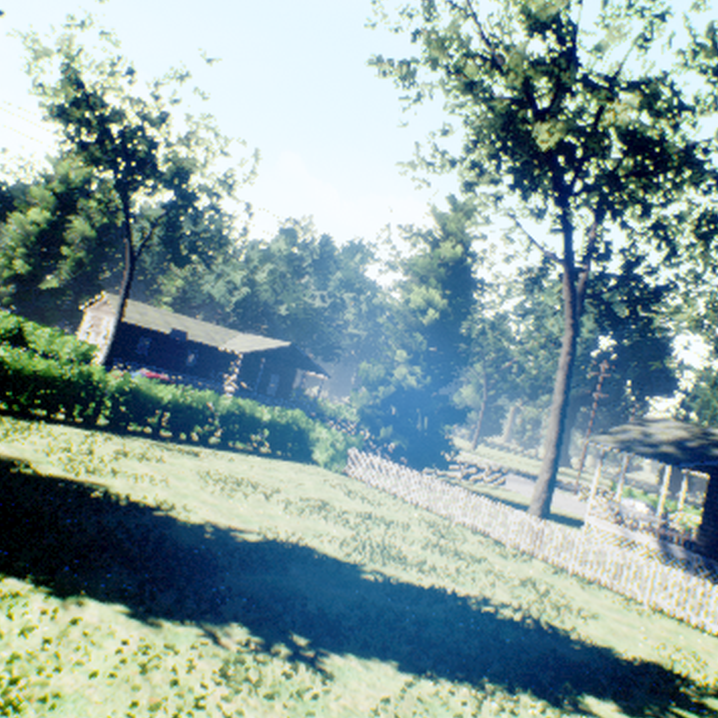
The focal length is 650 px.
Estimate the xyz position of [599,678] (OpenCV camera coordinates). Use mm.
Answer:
(4450, 5854, 12223)

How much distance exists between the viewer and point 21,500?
45.2 feet

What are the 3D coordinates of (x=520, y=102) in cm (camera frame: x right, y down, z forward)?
(546, -869, 2120)

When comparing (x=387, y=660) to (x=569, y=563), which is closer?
(x=387, y=660)

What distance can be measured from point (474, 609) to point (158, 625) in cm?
757

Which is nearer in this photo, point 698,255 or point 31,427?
point 31,427

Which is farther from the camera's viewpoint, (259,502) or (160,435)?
(160,435)

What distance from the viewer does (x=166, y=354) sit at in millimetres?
62384

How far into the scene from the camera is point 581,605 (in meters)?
17.2

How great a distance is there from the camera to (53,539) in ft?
39.5

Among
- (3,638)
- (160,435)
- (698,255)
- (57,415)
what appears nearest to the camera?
(3,638)

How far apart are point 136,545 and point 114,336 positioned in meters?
34.6

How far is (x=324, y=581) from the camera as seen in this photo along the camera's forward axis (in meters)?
13.8

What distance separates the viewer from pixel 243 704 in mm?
8120

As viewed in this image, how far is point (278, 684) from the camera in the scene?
8.86 meters

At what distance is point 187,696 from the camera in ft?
26.2

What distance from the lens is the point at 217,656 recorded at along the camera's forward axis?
30.1 feet

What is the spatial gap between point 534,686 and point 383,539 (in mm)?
8069

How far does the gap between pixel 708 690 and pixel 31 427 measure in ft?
66.1

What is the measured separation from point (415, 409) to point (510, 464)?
4648 centimetres

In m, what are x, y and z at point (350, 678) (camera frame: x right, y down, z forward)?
(-0.11, 4.56, 9.61)

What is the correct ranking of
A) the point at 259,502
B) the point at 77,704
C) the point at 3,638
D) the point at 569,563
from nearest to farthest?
the point at 77,704
the point at 3,638
the point at 259,502
the point at 569,563

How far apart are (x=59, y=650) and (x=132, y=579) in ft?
9.70
